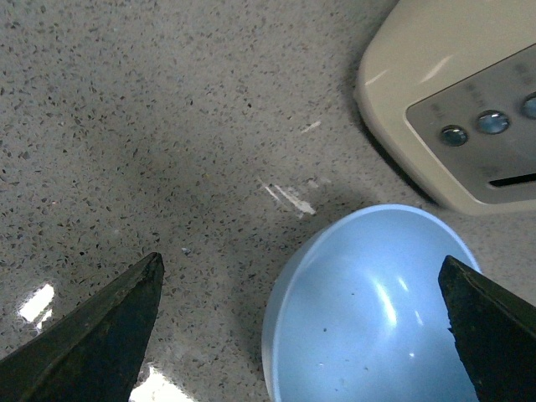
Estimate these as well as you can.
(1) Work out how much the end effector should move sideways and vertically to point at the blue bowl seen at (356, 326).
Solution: right by 0.045 m, then down by 0.100 m
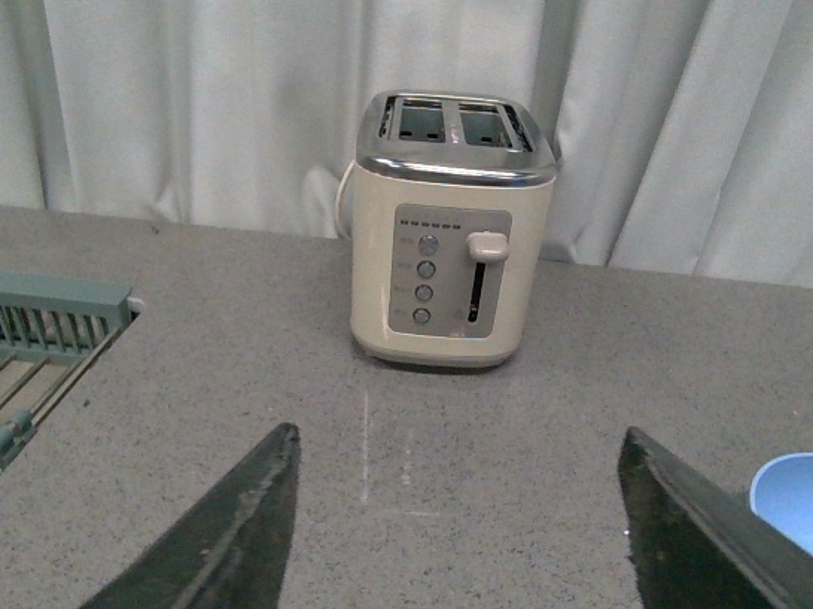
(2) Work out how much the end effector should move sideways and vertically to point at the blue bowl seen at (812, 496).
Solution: right by 0.254 m, then down by 0.209 m
